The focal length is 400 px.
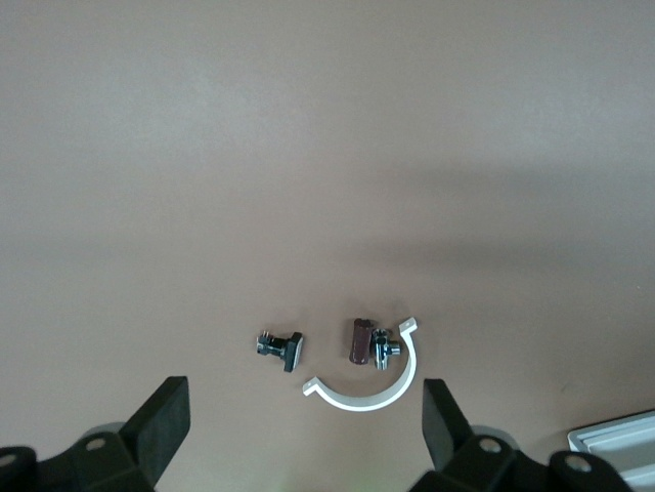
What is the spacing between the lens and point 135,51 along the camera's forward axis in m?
0.490

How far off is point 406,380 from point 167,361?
364 mm

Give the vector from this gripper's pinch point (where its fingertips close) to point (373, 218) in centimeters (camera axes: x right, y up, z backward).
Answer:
(6.8, 10.5, -37.9)

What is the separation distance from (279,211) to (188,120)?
0.165 m

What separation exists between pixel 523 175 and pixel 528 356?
0.894ft

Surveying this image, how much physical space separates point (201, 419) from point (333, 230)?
0.376 meters

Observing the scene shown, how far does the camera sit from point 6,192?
538 mm

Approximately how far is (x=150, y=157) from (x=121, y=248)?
5.44 inches

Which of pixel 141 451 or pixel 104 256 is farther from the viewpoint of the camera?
pixel 104 256

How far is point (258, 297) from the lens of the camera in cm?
57.6

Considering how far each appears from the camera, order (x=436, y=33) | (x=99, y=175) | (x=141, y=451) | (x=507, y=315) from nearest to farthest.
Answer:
(x=141, y=451), (x=436, y=33), (x=99, y=175), (x=507, y=315)

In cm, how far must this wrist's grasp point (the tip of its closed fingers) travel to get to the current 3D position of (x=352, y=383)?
47.3

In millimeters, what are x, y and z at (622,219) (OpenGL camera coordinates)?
(402, 42, -541)

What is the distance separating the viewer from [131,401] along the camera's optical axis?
0.625 meters

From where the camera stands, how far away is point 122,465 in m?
0.096

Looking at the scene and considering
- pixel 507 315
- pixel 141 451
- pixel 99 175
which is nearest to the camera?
pixel 141 451

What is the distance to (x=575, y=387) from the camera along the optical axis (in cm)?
61.1

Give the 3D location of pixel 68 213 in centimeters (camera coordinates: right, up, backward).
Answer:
(-36.4, 5.1, -54.5)

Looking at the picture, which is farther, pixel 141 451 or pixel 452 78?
pixel 452 78

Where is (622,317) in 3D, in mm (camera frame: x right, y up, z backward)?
(430, -98, -579)

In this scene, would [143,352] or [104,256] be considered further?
[143,352]

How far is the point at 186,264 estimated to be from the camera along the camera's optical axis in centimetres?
56.4

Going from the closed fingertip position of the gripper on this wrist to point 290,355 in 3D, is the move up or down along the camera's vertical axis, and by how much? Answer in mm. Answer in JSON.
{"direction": "down", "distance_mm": 88}

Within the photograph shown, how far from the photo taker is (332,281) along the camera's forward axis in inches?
22.37

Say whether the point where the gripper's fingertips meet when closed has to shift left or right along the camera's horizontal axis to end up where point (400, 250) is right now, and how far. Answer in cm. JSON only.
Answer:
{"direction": "right", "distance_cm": 10.8}

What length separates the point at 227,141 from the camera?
0.518 metres

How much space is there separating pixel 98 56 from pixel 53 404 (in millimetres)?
528
